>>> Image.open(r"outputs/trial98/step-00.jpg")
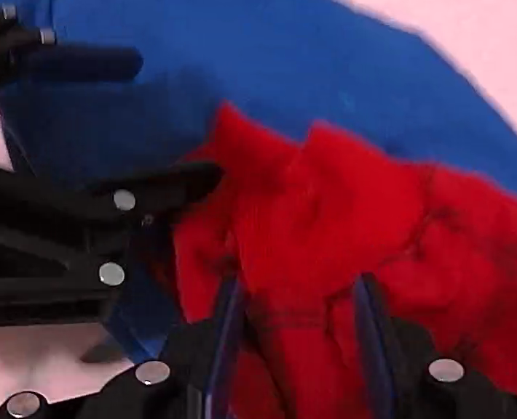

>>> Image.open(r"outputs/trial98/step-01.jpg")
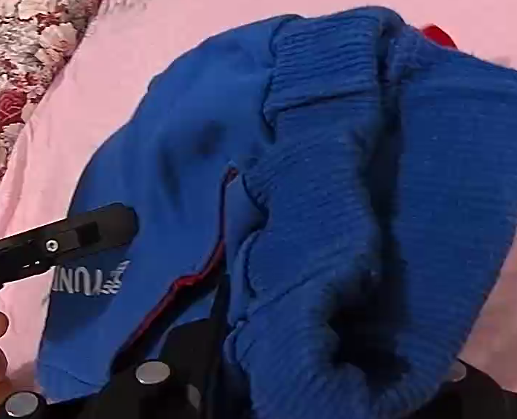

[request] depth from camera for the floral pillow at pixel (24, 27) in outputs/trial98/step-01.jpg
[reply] Roughly 63.1 cm.
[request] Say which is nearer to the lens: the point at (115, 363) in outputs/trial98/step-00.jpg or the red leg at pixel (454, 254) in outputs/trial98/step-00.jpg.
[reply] the red leg at pixel (454, 254) in outputs/trial98/step-00.jpg
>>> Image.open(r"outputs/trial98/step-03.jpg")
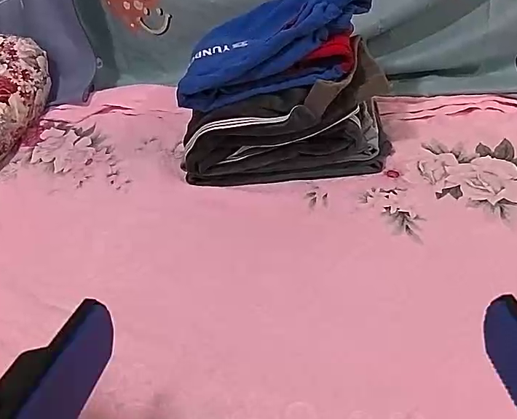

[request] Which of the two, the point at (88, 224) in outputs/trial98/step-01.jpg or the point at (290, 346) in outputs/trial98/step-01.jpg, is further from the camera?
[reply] The point at (88, 224) in outputs/trial98/step-01.jpg is further.
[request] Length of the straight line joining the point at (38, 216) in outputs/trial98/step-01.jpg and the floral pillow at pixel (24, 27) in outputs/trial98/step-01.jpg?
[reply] ~38.7 cm
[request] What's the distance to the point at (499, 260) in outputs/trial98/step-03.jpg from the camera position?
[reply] It's 38.4 cm away.
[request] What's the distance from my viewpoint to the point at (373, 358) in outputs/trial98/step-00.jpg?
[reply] Maybe 9.0 cm.
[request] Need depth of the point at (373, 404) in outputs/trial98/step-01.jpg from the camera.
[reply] Somewhere near 6.8 cm.
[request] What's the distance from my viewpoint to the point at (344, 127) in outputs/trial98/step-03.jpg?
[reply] The camera is 49.7 cm from the point at (344, 127) in outputs/trial98/step-03.jpg.
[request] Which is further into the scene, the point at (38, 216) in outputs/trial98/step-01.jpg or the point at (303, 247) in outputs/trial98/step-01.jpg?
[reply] The point at (38, 216) in outputs/trial98/step-01.jpg is farther.
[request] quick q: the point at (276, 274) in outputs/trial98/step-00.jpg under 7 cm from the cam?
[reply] no
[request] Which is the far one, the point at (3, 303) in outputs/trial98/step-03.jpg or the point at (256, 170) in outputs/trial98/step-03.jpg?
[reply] The point at (256, 170) in outputs/trial98/step-03.jpg.
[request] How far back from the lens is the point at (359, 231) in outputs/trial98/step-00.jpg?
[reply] It's 14.7 cm away.
